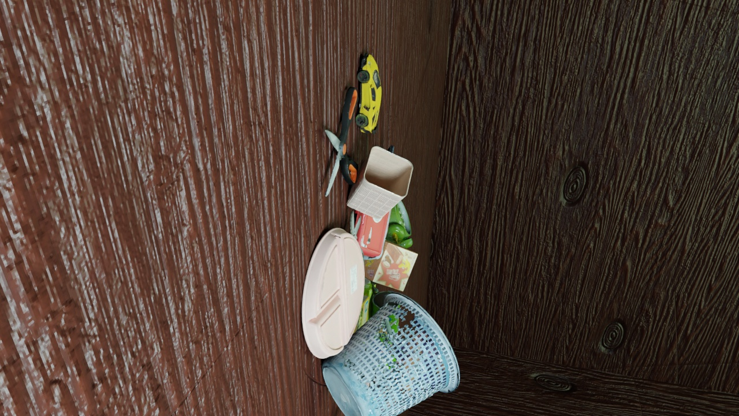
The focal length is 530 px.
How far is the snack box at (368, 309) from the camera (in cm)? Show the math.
Opposite edges: (367, 280), (356, 333)
Physical size ≈ 13.5 cm
Apparent size = √((367 − 356)² + (333 − 280)²) = 54 px
Depth = focal length × physical size / apparent size = 530 × 13.5 / 54 = 132.5 cm
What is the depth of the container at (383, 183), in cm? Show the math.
Opposite edges: (398, 155), (369, 216)
Physical size ≈ 13.1 cm
Apparent size = √((398 − 369)² + (216 − 155)²) = 68 px
Depth = focal length × physical size / apparent size = 530 × 13.1 / 68 = 102.1 cm
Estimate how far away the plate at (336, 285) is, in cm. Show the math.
Opposite edges: (341, 228), (325, 358)
Physical size ≈ 23.2 cm
Apparent size = √((341 − 325)² + (358 − 228)²) = 131 px
Depth = focal length × physical size / apparent size = 530 × 23.2 / 131 = 93.9 cm
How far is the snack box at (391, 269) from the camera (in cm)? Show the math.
Opposite edges: (364, 261), (408, 278)
Physical size ≈ 10.8 cm
Apparent size = √((408 − 364)² + (278 − 261)²) = 47 px
Depth = focal length × physical size / apparent size = 530 × 10.8 / 47 = 121.8 cm
